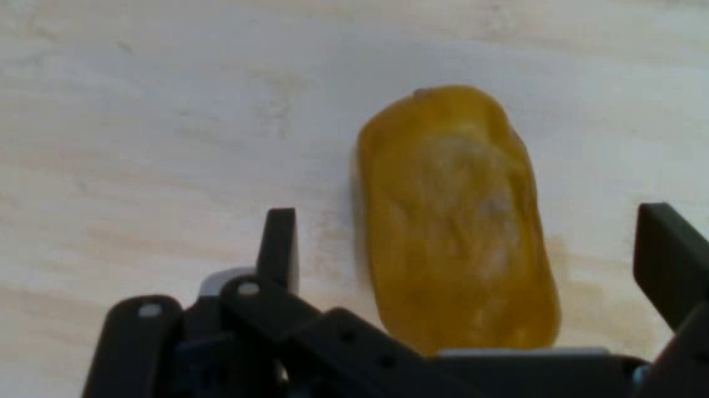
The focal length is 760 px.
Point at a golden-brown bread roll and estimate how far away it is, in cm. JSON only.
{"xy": [458, 220], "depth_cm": 21.9}
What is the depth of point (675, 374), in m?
0.10
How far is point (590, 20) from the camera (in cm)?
27.3
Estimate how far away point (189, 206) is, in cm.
27.9
